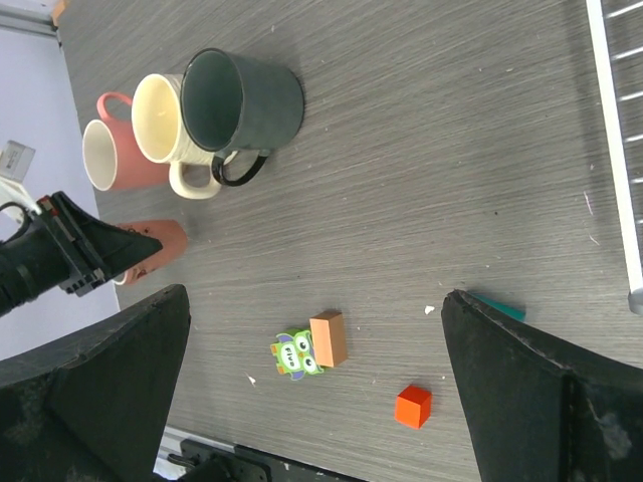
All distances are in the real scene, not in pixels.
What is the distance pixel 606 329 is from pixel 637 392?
0.961 ft

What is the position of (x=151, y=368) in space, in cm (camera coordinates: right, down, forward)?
(-4.5, 3.4, 11.5)

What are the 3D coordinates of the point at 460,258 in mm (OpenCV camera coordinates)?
(116, 15, 362)

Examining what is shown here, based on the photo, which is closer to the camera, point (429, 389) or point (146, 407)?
point (146, 407)

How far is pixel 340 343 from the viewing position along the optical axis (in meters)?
0.45

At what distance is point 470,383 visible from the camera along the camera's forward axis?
12.1cm

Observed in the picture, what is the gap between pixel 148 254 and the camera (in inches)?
19.15

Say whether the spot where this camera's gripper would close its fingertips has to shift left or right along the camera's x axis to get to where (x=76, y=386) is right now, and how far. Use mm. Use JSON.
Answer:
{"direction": "left", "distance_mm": 43}

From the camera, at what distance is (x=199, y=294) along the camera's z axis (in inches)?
23.66

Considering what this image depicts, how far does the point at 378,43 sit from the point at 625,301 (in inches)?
10.99

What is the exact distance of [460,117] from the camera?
0.34 m

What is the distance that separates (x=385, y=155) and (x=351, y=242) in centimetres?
9.2

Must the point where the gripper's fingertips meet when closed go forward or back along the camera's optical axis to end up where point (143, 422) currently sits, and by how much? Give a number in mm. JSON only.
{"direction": "back", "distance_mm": 38}

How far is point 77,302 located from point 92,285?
418mm

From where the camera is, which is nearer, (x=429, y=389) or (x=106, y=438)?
(x=106, y=438)

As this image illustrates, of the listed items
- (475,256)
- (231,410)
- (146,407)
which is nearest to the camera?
(146,407)

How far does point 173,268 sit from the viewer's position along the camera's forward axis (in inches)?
24.84

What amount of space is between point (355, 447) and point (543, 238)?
0.30 m

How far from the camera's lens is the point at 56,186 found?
0.78 meters

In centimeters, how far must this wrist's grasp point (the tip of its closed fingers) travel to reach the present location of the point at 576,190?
24.4

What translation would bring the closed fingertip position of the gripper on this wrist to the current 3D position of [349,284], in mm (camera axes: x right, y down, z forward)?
(30, 24, 290)

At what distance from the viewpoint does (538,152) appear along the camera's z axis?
31.3cm

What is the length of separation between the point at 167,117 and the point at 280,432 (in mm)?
401

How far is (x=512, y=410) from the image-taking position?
9.6 cm

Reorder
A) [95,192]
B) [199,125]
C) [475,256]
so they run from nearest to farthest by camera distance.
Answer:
1. [475,256]
2. [199,125]
3. [95,192]

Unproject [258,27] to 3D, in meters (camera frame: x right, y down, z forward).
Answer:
(-0.066, -0.225, 0.458)

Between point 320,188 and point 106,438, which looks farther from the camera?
point 320,188
